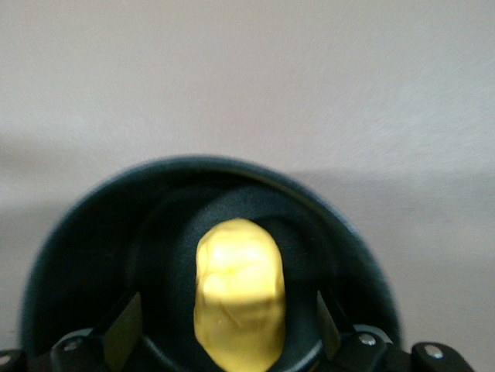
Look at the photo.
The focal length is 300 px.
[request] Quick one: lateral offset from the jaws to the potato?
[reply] Right 0.2 inches
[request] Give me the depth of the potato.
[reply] 5.9 inches
